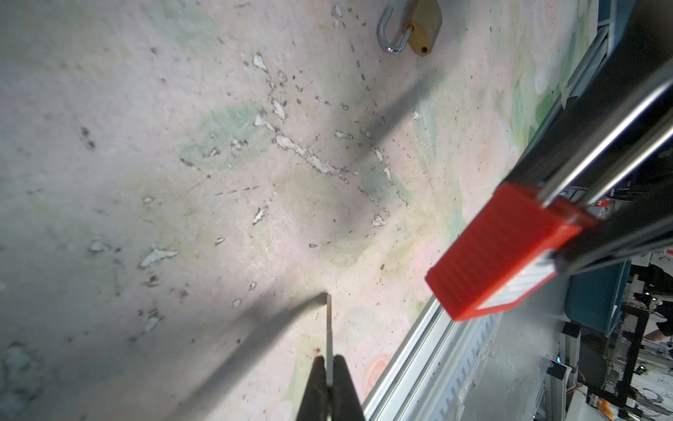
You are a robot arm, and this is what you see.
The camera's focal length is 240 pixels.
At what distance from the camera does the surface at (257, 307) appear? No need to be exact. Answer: Around 104 millimeters
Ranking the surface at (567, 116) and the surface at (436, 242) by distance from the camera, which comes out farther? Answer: The surface at (436, 242)
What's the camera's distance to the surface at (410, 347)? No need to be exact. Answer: Around 183 millimeters
